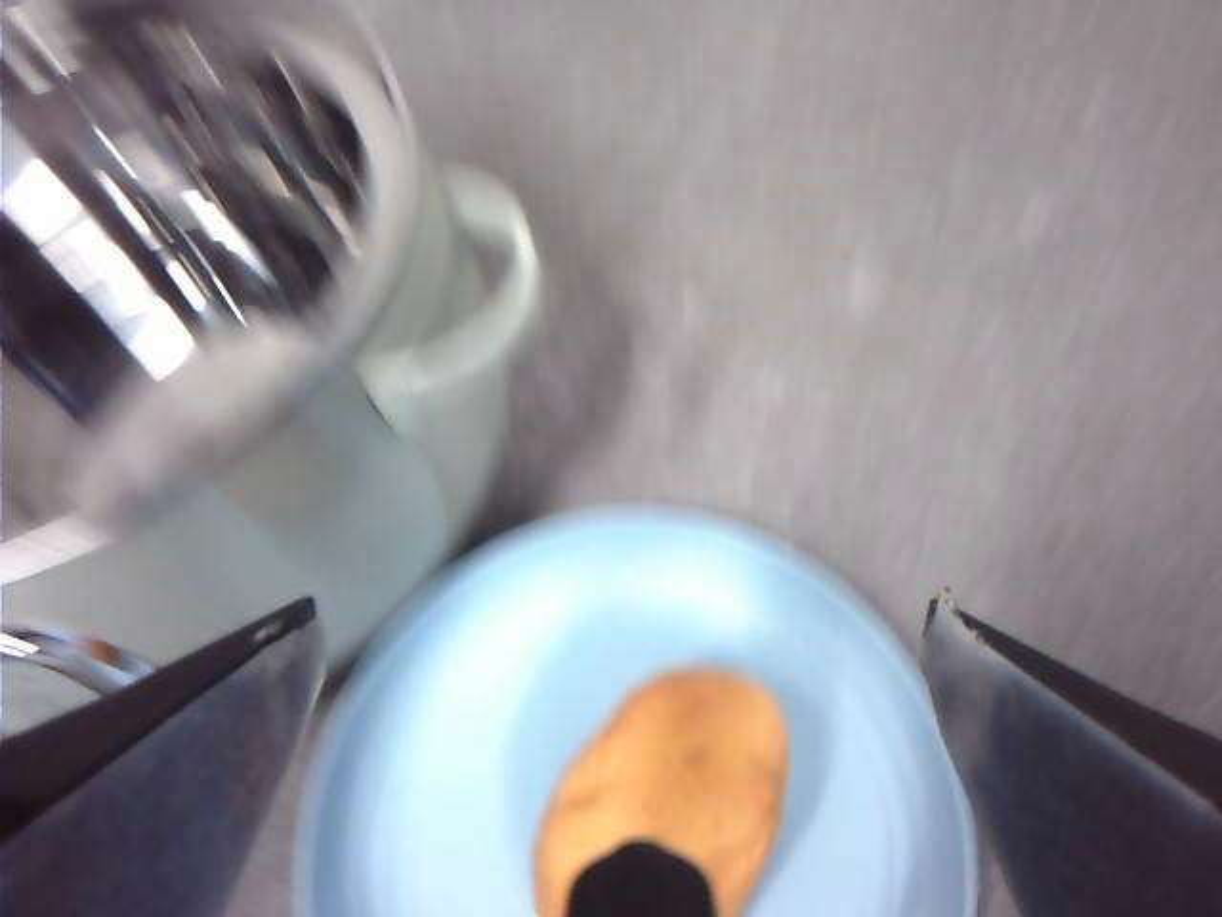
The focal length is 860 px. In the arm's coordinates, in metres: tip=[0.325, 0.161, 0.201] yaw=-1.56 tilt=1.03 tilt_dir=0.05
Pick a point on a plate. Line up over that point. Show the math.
Plate: pixel (503, 669)
Where the gripper would land: (651, 826)
Offset right in the image ≈ -0.054 m
Offset up in the image ≈ 0.066 m
Image right, in the arm's axes = (cos(yaw), sin(yaw)) = (cos(-1.56), sin(-1.56)) = (0.011, -1.000)
Image up, in the arm's axes = (-sin(yaw), cos(yaw)) = (1.000, 0.011)
Move = offset right * image right + offset up * image up = -0.054 * (0.011, -1.000) + 0.066 * (1.000, 0.011) = (0.065, 0.055) m
New position = tip + move = (0.325, 0.161) + (0.065, 0.055) = (0.390, 0.216) m
Distance to move = sqrt(0.065^2 + 0.055^2) = 0.085 m
Lined up before the move (within 0.02 m)? 0.085 >= 0.02, so no
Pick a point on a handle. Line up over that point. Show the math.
Handle: pixel (409, 377)
Where the gripper would land: (651, 826)
Offset right in the image ≈ -0.063 m
Offset up in the image ≈ 0.100 m
Image right, in the arm's axes = (cos(yaw), sin(yaw)) = (cos(-1.56), sin(-1.56)) = (0.011, -1.000)
Image up, in the arm's axes = (-sin(yaw), cos(yaw)) = (1.000, 0.011)
Move = offset right * image right + offset up * image up = -0.063 * (0.011, -1.000) + 0.100 * (1.000, 0.011) = (0.099, 0.064) m
New position = tip + move = (0.325, 0.161) + (0.099, 0.064) = (0.424, 0.225) m
Distance to move = sqrt(0.099^2 + 0.064^2) = 0.118 m
Lined up before the move (within 0.02 m)? 0.118 >= 0.02, so no
